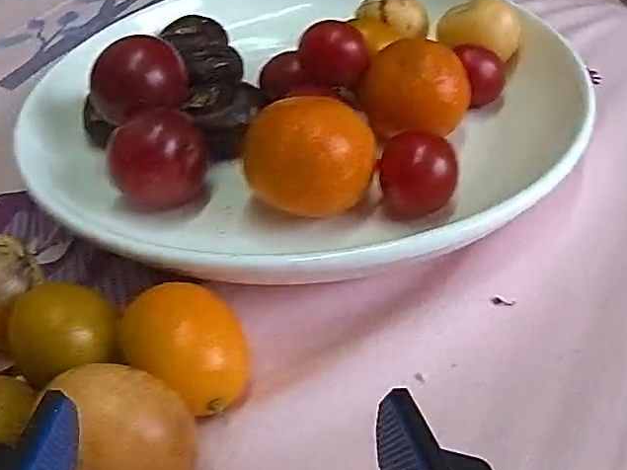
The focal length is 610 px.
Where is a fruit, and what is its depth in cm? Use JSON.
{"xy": [179, 334], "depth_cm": 16.3}
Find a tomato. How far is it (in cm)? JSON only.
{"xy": [421, 160], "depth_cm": 19.6}
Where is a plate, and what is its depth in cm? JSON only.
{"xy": [524, 142], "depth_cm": 22.2}
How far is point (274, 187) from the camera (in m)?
0.203
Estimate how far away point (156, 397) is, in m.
0.144
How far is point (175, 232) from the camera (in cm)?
22.8
